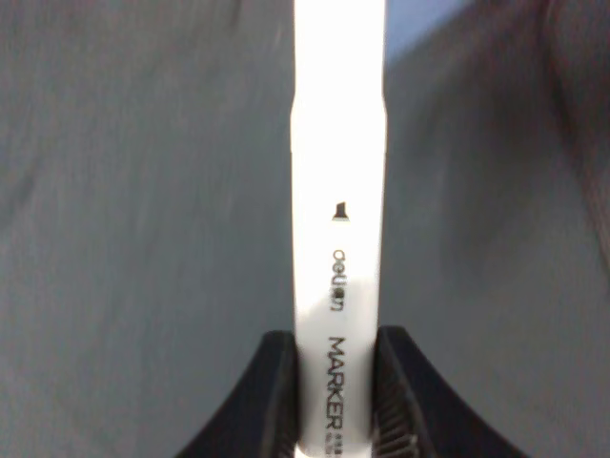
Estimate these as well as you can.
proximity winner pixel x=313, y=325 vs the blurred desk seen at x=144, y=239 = pixel x=313, y=325
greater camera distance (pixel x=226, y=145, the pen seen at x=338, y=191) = pixel x=226, y=145
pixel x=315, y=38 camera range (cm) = 10
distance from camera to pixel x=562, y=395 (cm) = 30
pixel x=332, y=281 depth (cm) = 10
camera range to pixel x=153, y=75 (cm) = 26
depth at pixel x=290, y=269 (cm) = 28
